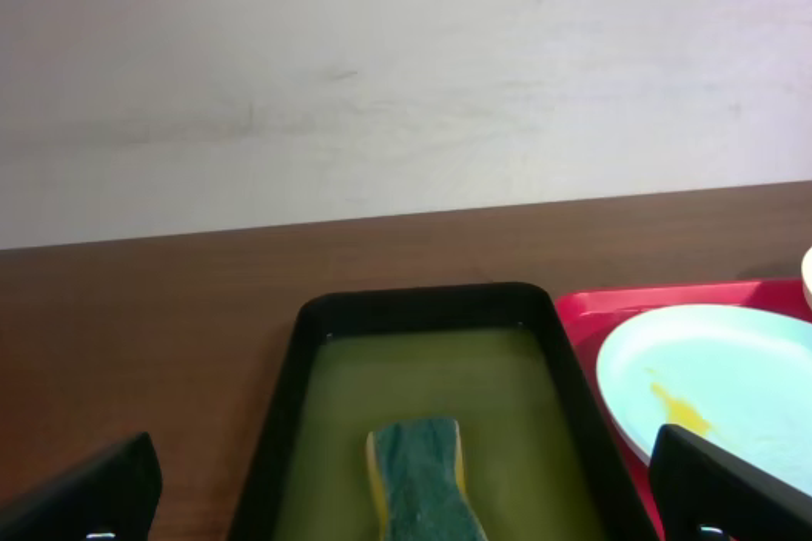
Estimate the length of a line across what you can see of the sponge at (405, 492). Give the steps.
True span: about 4.8 cm
Edges: (373, 497), (465, 485)
Apparent span = sqrt((465 - 373)^2 + (497 - 485)^2) = 93 px
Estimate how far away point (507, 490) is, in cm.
27.4
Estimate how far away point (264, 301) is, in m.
0.476
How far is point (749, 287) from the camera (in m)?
0.407
